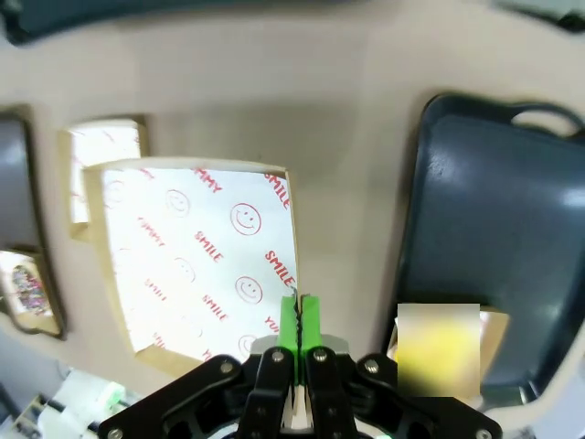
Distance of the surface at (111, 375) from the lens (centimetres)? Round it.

50 cm.

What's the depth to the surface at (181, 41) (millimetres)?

290 mm.

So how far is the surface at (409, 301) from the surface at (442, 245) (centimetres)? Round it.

7 cm.

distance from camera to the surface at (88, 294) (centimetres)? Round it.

43 cm.

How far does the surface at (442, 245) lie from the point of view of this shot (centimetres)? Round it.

32 cm.

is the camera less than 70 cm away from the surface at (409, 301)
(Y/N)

Y.

